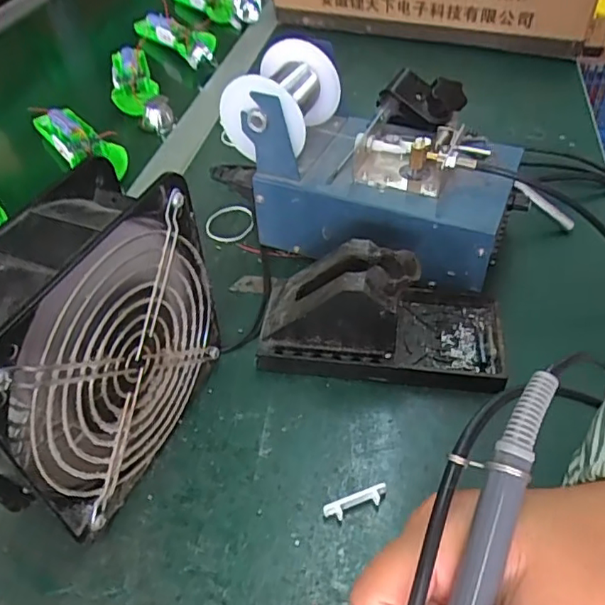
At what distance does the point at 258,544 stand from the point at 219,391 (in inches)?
4.12

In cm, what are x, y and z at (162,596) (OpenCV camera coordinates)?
(-7.0, 14.7, 28.2)

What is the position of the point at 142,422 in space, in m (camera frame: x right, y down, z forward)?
(-0.087, 0.065, 0.309)

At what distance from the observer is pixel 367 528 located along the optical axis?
0.994 feet

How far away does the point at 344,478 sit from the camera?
0.325 meters

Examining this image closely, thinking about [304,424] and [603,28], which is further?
[603,28]

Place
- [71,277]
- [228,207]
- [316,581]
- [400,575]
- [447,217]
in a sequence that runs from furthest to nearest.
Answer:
[228,207] → [447,217] → [316,581] → [71,277] → [400,575]

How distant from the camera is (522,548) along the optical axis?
0.616 feet

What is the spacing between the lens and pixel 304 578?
28.6 cm

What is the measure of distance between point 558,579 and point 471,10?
67.5 centimetres

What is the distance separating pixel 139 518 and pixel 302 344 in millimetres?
142

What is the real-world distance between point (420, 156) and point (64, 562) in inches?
13.18

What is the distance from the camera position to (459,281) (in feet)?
1.317

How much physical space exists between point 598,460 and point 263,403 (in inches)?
7.67

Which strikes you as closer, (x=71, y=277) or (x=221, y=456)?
(x=71, y=277)

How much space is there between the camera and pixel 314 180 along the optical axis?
1.350 ft

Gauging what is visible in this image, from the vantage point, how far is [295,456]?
13.09 inches

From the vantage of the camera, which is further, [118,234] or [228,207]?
[228,207]

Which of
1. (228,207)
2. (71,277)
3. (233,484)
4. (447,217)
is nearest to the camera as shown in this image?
(71,277)

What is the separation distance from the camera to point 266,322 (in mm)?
390

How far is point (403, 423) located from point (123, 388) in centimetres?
16.7

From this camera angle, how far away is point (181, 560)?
294 mm

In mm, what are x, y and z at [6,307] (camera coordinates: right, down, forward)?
(-120, 2, 229)
